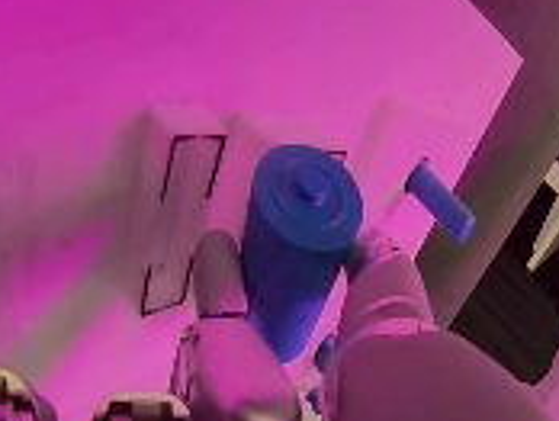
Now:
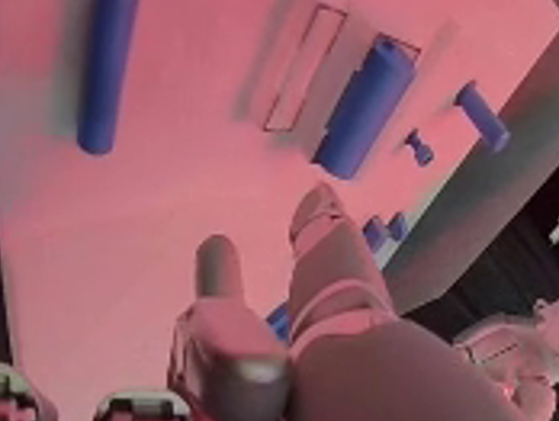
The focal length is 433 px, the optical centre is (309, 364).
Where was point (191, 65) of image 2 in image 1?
[13, 273]
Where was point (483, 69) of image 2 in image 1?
[433, 143]
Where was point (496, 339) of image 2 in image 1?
out of view
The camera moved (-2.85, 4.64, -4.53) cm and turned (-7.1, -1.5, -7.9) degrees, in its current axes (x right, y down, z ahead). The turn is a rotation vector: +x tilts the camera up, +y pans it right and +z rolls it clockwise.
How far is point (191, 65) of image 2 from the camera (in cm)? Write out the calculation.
Same point in image 1: (13, 273)
Lens distortion: too large to triangulate
Depth by eye ≈ 14.3 cm
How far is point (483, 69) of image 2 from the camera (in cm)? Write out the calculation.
Same point in image 1: (433, 143)
Lens distortion: too large to triangulate
Depth by eye ≈ 26.6 cm
